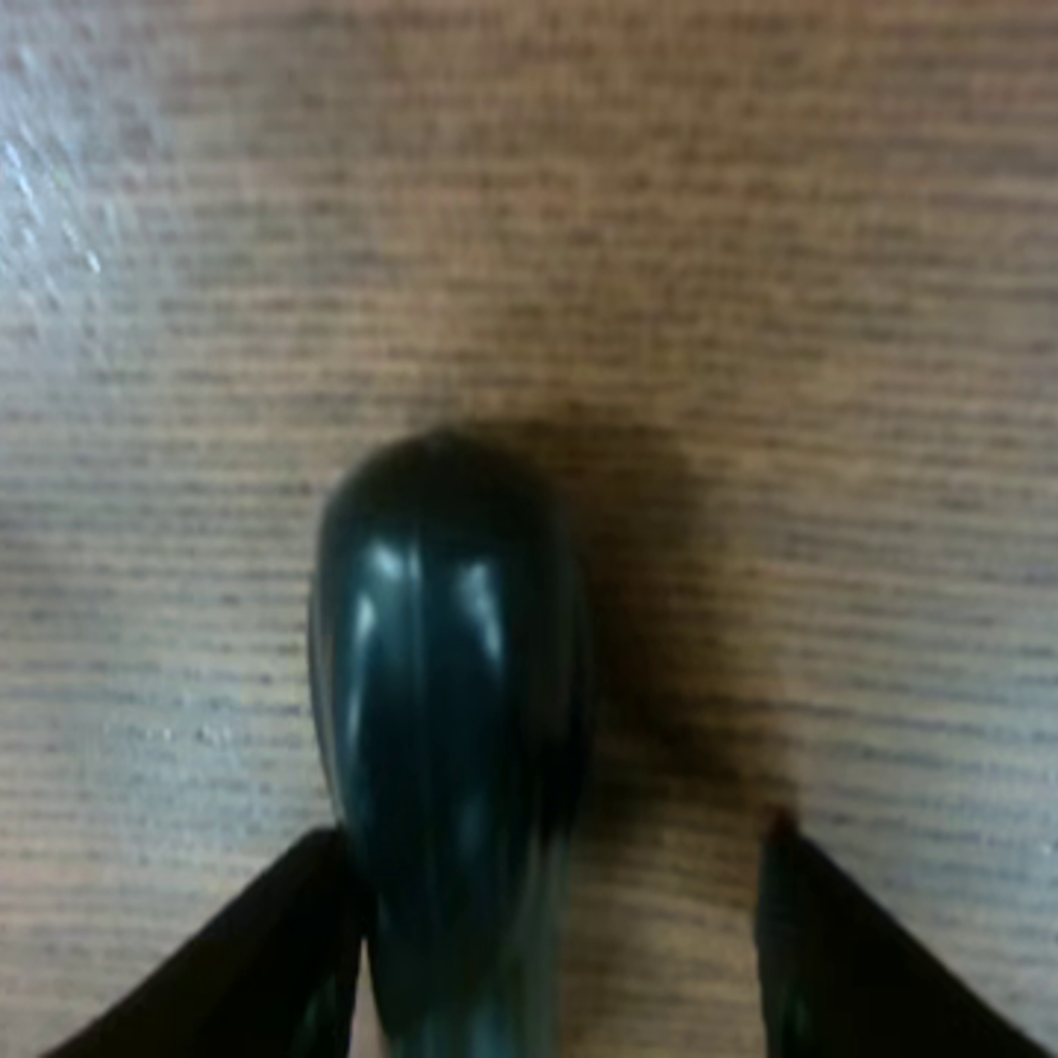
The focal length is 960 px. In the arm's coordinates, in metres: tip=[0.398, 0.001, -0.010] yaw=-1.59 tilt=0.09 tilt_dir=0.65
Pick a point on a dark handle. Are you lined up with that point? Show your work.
Dark handle: at (454, 677)
Where the gripper would land: (559, 875)
Error right in the image ≈ -0.008 m
Error up in the image ≈ 0.029 m
Image right, in the arm's axes = (cos(yaw), sin(yaw)) = (cos(-1.59), sin(-1.59)) = (-0.019, -1.000)
Image up, in the arm's axes = (-sin(yaw), cos(yaw)) = (1.000, -0.019)
Move = error right * image right + error up * image up = -0.008 * (-0.019, -1.000) + 0.029 * (1.000, -0.019) = (0.029, 0.007) m
New position = tip + move = (0.398, 0.001) + (0.029, 0.007) = (0.427, 0.008) m
Distance to move = sqrt(0.029^2 + 0.007^2) = 0.030 m
Lined up (within 0.02 m)? 0.030 >= 0.02, so no
